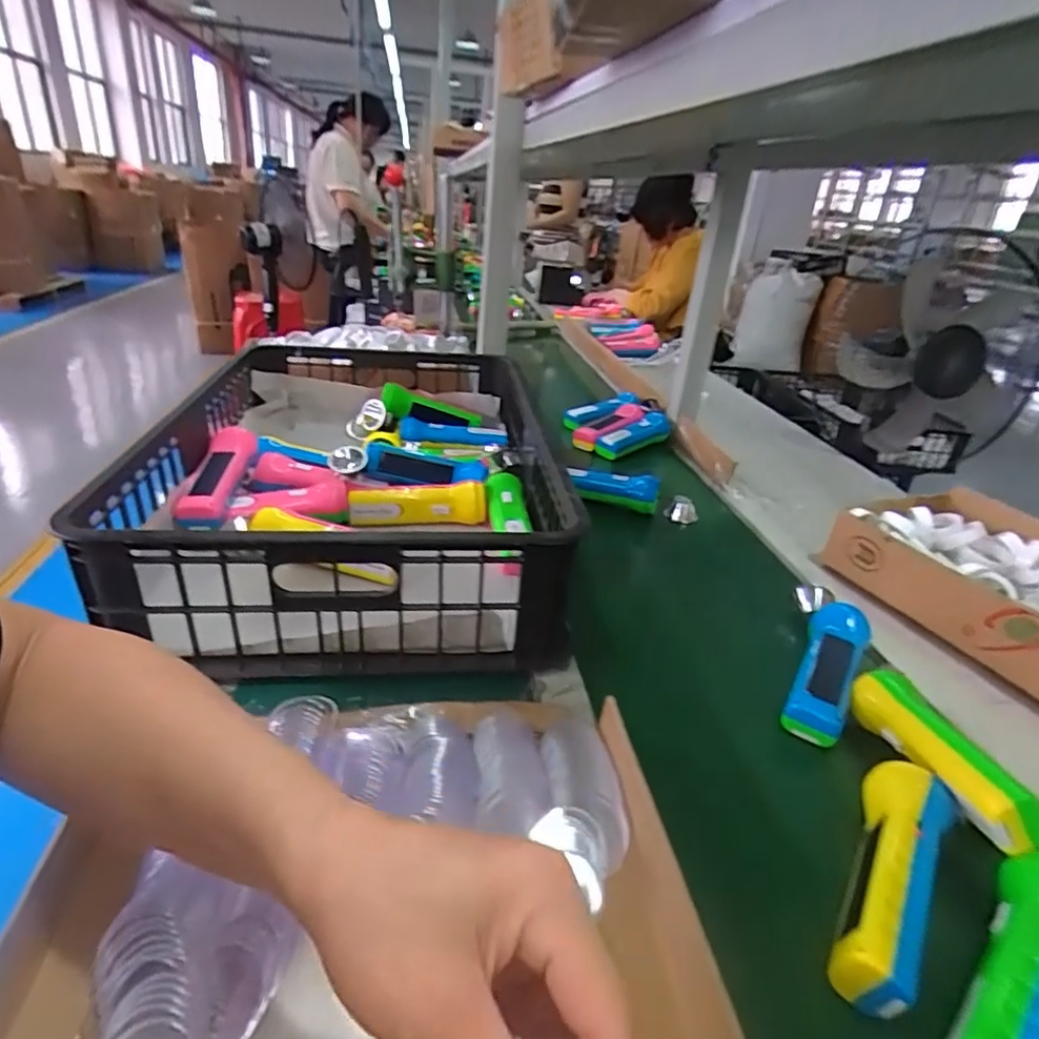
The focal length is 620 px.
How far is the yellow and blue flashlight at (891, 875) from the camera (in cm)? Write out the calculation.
Opposite edges: (916, 764), (861, 1012)
True size ≈ 15.5 cm
Apparent size = √((916 - 861)² + (1012 - 764)²) = 254 px
Distance from the camera = focal length · true size / apparent size = 620 · 15.5 / 254 = 37.8 cm
